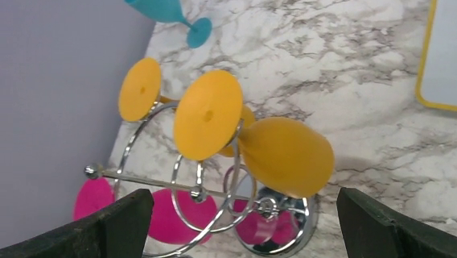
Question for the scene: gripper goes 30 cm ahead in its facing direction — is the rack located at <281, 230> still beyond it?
No
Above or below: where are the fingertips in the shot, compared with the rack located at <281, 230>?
In the shot, the fingertips are above the rack located at <281, 230>.
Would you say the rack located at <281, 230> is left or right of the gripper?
I'm going with right.
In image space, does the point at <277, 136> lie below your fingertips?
No.
